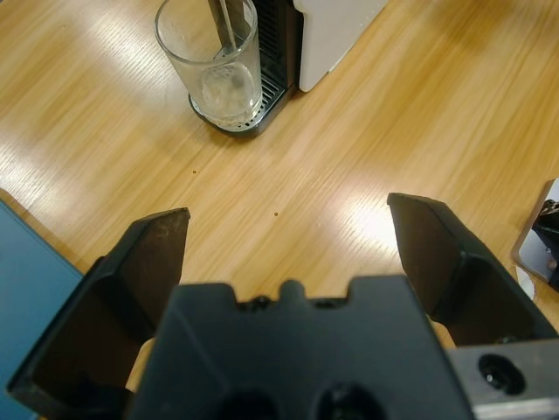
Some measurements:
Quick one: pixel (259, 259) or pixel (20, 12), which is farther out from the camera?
pixel (20, 12)

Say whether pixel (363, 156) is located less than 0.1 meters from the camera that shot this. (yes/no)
no

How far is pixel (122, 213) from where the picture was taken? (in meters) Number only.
0.266

